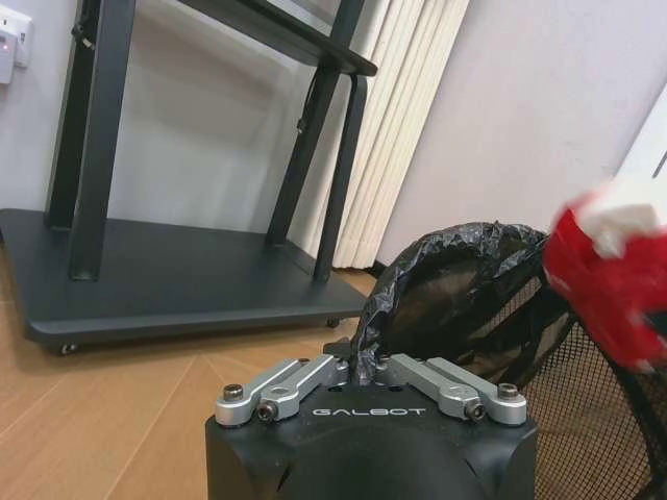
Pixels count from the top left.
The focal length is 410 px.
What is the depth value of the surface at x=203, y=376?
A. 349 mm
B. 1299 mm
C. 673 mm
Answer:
C
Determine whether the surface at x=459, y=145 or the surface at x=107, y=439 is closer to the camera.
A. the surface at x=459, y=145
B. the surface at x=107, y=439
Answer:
B
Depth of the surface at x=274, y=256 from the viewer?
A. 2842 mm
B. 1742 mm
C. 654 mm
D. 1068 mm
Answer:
D
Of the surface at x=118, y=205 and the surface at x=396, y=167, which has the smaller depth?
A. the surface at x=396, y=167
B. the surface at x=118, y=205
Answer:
B
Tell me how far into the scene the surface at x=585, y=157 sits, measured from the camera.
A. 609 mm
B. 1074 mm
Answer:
B
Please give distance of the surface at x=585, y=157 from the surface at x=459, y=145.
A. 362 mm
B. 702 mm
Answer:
A
